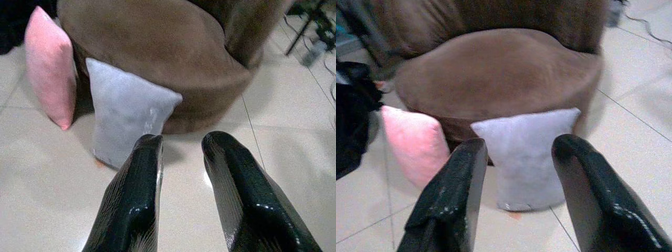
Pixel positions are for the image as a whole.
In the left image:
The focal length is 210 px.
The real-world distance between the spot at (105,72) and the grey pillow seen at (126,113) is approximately 123 millimeters.
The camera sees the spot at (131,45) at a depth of 648 millimeters.
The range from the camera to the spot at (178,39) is 686 millimeters.
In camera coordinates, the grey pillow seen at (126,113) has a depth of 569 millimeters.
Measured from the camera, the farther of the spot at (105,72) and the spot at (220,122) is the spot at (220,122).
